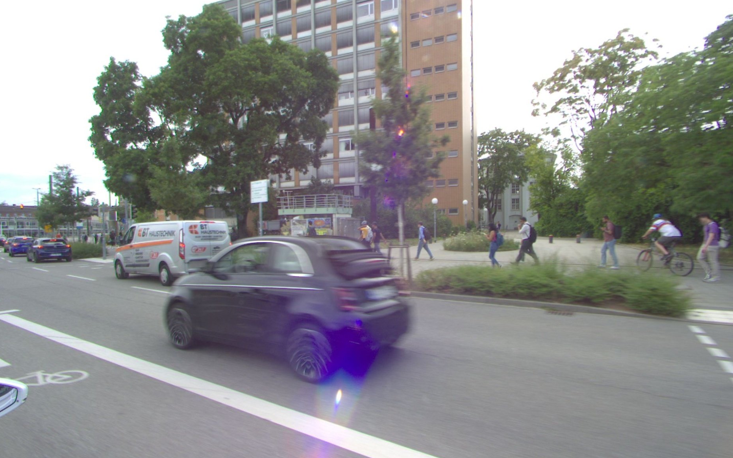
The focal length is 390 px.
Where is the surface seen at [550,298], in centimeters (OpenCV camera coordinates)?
(406, 146, 844)

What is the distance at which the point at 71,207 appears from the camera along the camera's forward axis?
30.4 metres

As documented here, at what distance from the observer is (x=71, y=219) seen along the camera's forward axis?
29666 millimetres

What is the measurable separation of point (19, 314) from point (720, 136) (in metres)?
16.5

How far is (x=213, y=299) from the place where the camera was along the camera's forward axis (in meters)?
4.76

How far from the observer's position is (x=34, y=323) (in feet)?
22.1

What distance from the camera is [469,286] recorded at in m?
9.21

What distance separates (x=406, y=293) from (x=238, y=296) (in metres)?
1.98

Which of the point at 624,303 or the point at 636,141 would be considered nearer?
the point at 624,303

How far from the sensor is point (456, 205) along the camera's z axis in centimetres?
5025

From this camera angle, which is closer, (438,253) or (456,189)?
(438,253)

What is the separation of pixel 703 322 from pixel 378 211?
98.3 feet

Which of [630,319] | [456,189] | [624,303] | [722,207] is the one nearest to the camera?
[630,319]

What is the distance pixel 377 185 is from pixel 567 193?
129 ft

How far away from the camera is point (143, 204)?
3653cm

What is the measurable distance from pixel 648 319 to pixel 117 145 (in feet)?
121

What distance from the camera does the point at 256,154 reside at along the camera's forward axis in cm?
3116

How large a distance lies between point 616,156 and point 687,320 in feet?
32.3

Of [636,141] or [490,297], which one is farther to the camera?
[636,141]

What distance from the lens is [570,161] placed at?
44.5m

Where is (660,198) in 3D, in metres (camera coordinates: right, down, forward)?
(13.17, -1.30, 17.21)

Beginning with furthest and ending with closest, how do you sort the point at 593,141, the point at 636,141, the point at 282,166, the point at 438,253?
the point at 282,166 → the point at 438,253 → the point at 593,141 → the point at 636,141

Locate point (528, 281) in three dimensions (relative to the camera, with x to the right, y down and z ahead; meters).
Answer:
(3.56, 1.12, 8.45)
